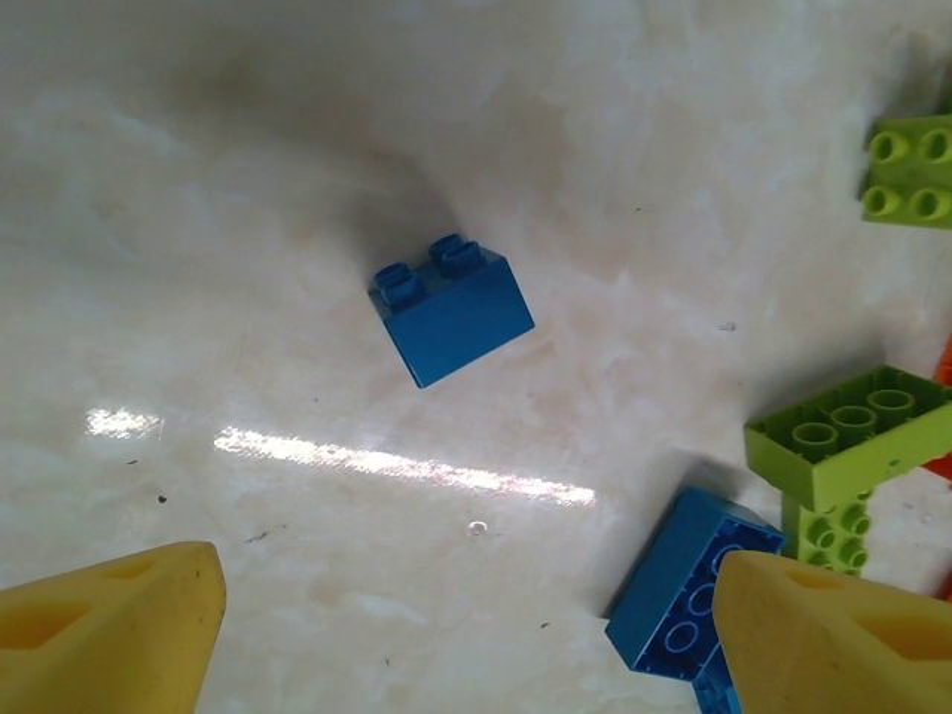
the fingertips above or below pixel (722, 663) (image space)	above
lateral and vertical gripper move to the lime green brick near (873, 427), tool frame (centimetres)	right: 14, then down: 3
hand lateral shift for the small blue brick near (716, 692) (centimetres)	right: 9
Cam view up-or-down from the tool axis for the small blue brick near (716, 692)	down
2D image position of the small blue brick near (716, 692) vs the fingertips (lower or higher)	lower
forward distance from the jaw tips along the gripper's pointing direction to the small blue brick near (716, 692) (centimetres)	7
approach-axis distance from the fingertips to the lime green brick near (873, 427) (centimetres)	10
